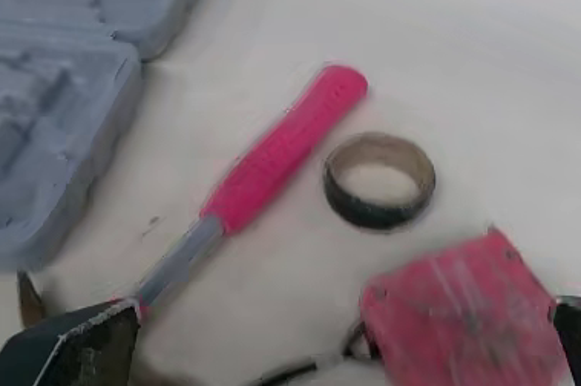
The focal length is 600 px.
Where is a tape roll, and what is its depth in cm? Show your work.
Position in the image: (367, 150)
Edge pixels: (324, 182), (434, 182)
Size in pixels = 434 − 324 = 110 px
Physical size ≈ 4.3 cm
Distance from the camera = focal length × physical size ÷ size in pixels = 600 × 4.3 ÷ 110 = 23.5 cm
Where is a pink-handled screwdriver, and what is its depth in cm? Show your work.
Position in the image: (264, 170)
Edge pixels: (230, 172), (265, 204)
Size in pixels = √((265 − 230)² + (204 − 172)²) = 47 px
Physical size ≈ 1.8 cm
Distance from the camera = focal length × physical size ÷ size in pixels = 600 × 1.8 ÷ 47 = 23.0 cm
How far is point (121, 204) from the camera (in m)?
0.239
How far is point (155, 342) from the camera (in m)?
0.202
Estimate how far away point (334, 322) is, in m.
0.209
